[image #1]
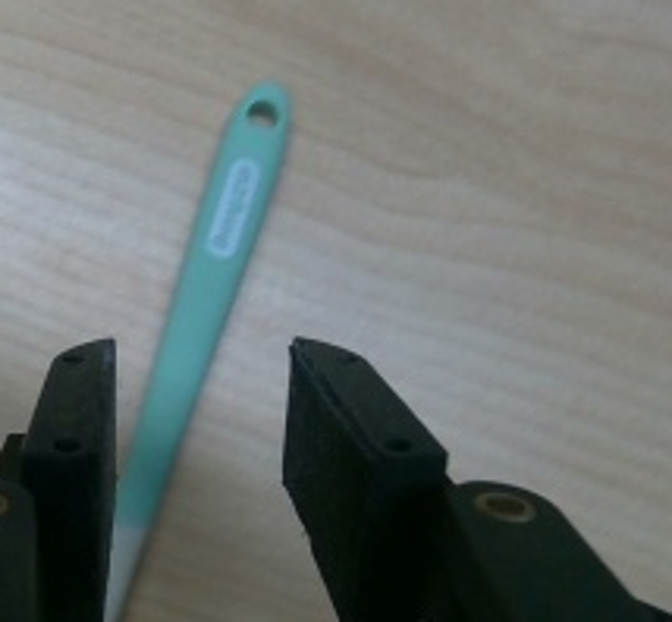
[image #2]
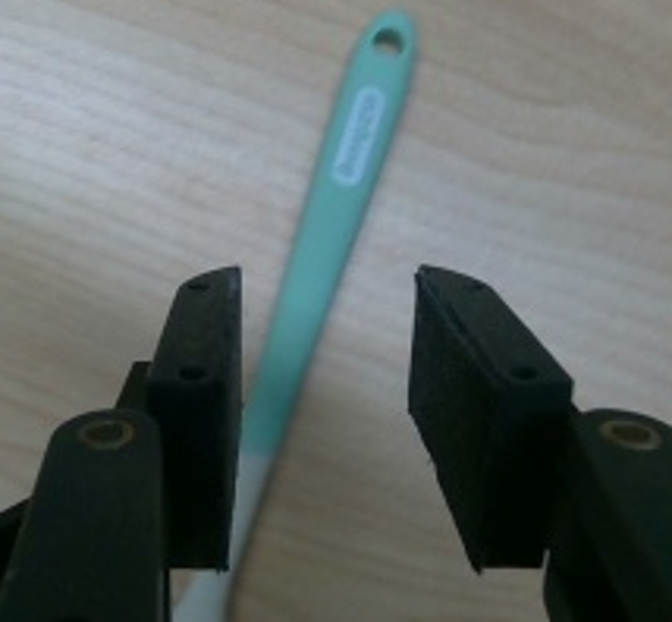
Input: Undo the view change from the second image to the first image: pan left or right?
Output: left
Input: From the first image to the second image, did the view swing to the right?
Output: no
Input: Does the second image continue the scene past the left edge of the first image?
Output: yes
